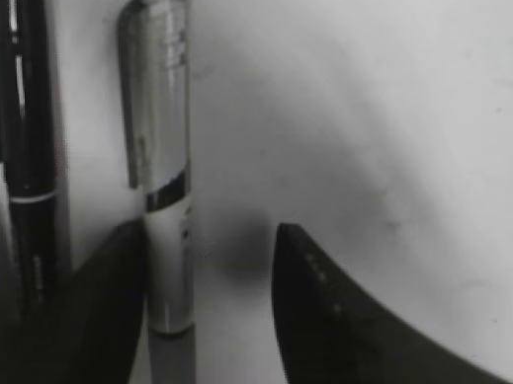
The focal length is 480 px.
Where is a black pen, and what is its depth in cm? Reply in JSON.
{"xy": [23, 137], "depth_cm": 10.3}
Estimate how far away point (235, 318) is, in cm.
13.5
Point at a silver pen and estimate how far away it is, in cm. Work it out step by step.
Pixel: (162, 156)
Edge pixels: (127, 152), (190, 151)
Apparent span = sqrt((190 - 127)^2 + (152 - 151)^2) = 63 px
Physical span: about 1.5 cm
Distance = focal length * physical span / apparent span = 480 * 1.5 / 63 = 11.4 cm
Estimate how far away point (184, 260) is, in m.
0.118
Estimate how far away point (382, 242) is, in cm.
13.7
